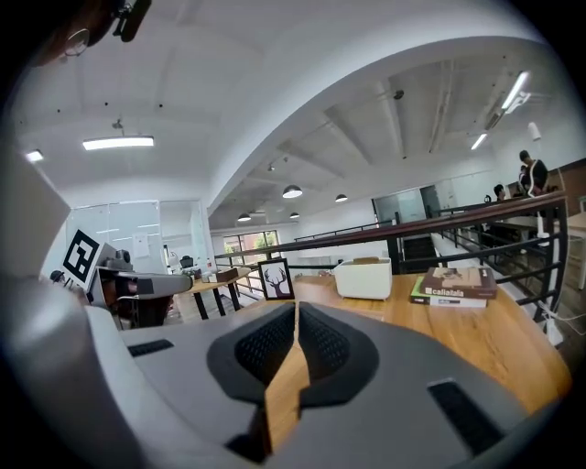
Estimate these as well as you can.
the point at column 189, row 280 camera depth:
0.6 ft
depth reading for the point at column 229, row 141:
6.8 ft
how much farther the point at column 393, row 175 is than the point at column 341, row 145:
3.5 ft
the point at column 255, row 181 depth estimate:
17.3 ft
